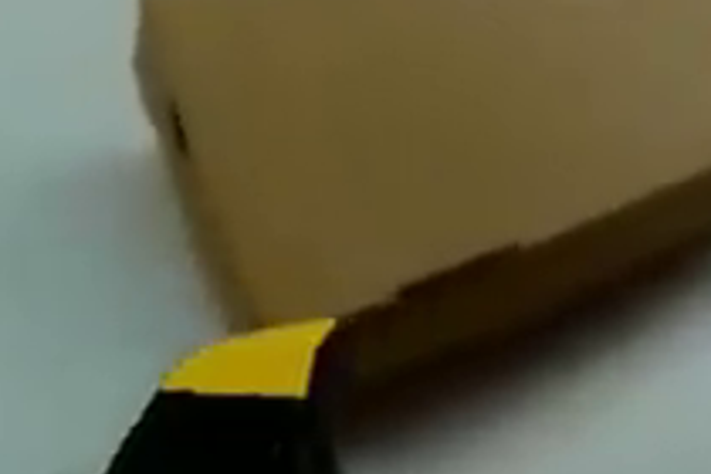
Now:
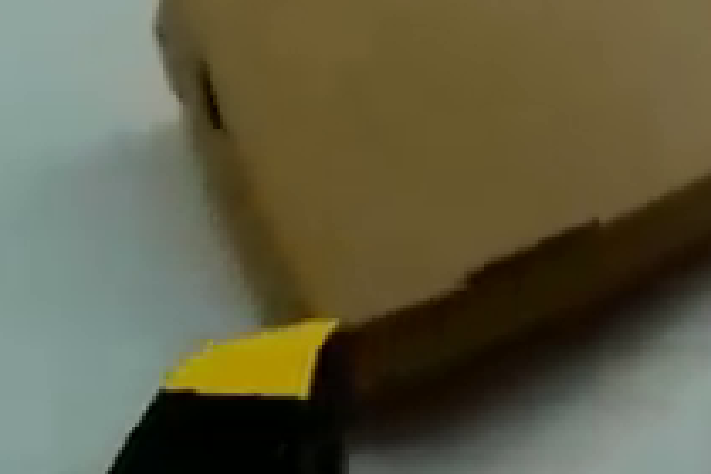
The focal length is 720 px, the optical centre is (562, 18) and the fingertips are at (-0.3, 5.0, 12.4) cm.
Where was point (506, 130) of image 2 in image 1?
[450, 159]
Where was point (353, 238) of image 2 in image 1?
[309, 254]
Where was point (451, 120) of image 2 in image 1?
[401, 149]
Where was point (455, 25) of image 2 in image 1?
[410, 62]
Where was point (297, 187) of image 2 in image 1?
[257, 207]
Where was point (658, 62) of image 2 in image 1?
[601, 96]
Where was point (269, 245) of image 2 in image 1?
[230, 263]
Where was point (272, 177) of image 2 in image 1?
[233, 201]
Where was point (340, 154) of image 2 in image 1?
[297, 178]
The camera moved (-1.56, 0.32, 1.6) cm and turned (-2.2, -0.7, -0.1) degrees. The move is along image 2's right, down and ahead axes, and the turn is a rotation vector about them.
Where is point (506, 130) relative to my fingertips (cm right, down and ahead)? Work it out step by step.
Same point in image 1: (450, 159)
Lens distortion: small
Corrected for the turn = (450, 159) rotated by (2.2, 0.7, 0.1) degrees = (459, 130)
Disparity in x = 459 - 506 = -47 px
Pixels from centre = 459 - 562 = -103 px
Depth = (focal length * move right - pixels from centre * move ahead) / disparity = (720 * (-1.56) - (-103) * 1.6) / (-47) = (-1123.2 - (-164.8)) / (-47) = -958.4 / (-47) = 20.4 cm
Right of the camera = (x - centre x) * depth / focal length = (506 - 562) * 20.4 / 720 = -1.6 cm
Down from the camera = (y - centre y) * depth / focal length = (130 - 18) * 20.4 / 720 = 3.2 cm
From the fingertips = (right, down, depth) - fingertips = (-1.6, 3.2, 20.4) - (-0.3, 5.0, 12.4) = (-1.3, -1.8, 8.0) cm
Would closing now pinch that exact spot? no
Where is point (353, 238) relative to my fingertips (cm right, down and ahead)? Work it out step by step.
Same point in image 1: (309, 254)
Lens distortion: too large to triangulate
Estimated depth ≈ 16.5 cm
Right of the camera ≈ -5.1 cm
Down from the camera ≈ 5.4 cm
From the fingertips = (right, down, depth) - fingertips = (-5.1, 5.4, 16.5) - (-0.3, 5.0, 12.4) = (-4.8, 0.4, 4.1) cm
Would closing now pinch that exact spot? no
